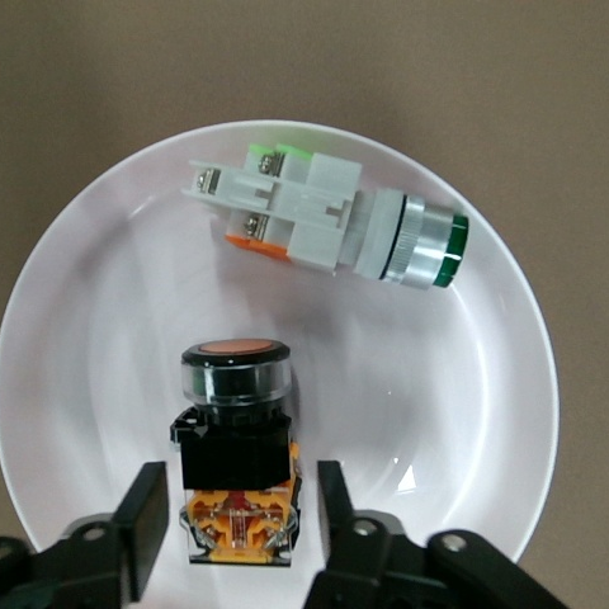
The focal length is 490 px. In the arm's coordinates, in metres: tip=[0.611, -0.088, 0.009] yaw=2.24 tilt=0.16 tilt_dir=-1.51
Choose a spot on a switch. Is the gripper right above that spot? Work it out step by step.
Switch: pixel (235, 419)
Where the gripper would land: (240, 485)
Offset right in the image ≈ 0.002 m
Offset up in the image ≈ 0.027 m
Image right, in the arm's axes = (cos(yaw), sin(yaw)) = (cos(2.24), sin(2.24)) = (-0.620, 0.784)
Image up, in the arm's axes = (-sin(yaw), cos(yaw)) = (-0.784, -0.620)
Move = offset right * image right + offset up * image up = 0.002 * (-0.620, 0.784) + 0.027 * (-0.784, -0.620) = (-0.022, -0.015) m
Goal = tip + move = (0.611, -0.088) + (-0.022, -0.015) = (0.589, -0.103) m
Distance to move = sqrt((-0.022)^2 + (-0.015)^2) = 0.027 m
Lined up (within 0.02 m)? 0.027 >= 0.02, so no
